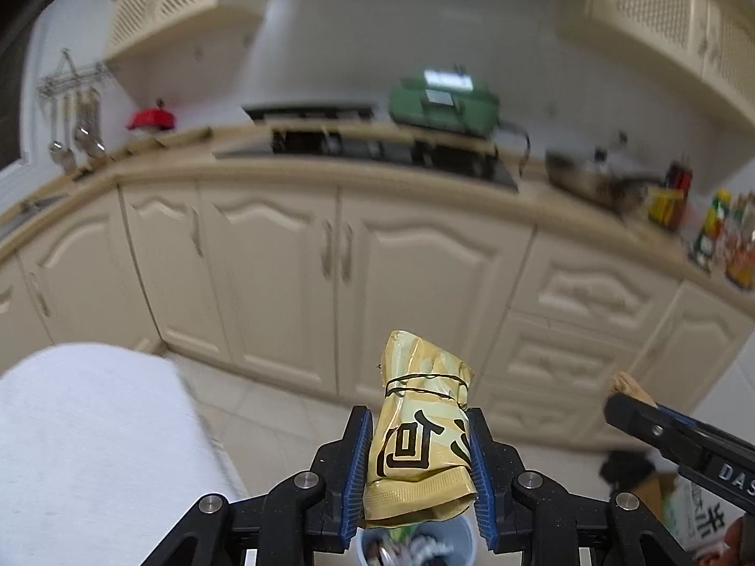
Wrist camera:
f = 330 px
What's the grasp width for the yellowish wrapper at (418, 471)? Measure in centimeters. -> 3.0 cm
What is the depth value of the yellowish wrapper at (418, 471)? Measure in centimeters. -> 8.8 cm
